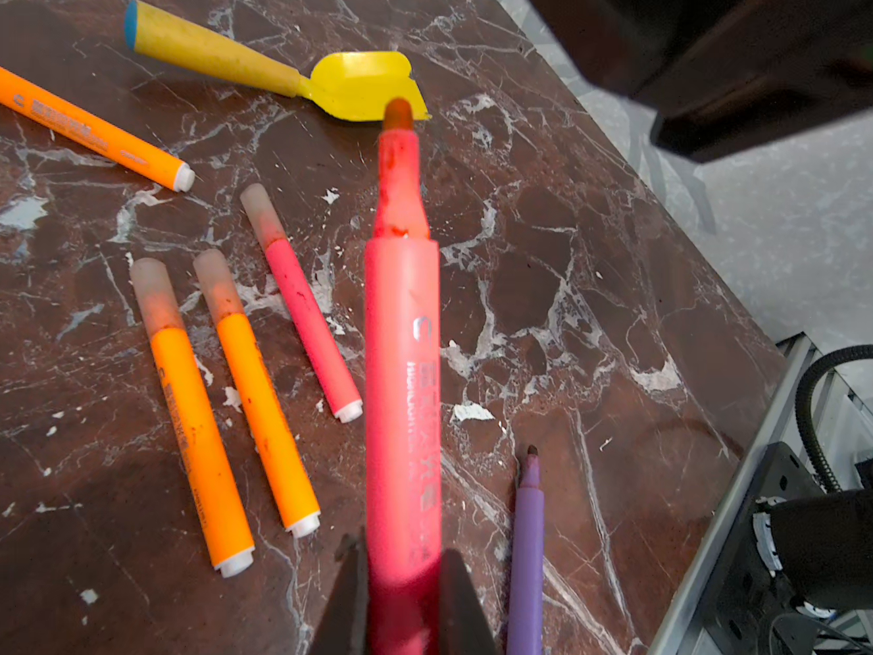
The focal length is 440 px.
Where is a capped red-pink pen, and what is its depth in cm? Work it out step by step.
Position in the image: (302, 314)
Edge pixels: (250, 185), (353, 419)
Size in the image = √((353 - 250)² + (419 - 185)²) = 256 px
Physical size ≈ 13.6 cm
Depth = focal length · physical size / size in the image = 440 · 13.6 / 256 = 23.4 cm
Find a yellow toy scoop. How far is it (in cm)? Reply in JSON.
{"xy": [256, 64], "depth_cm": 28.9}
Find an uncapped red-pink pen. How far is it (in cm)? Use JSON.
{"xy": [402, 410], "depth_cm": 8.0}
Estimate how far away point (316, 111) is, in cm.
32.5
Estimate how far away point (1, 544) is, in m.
0.152
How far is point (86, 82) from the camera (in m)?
0.251
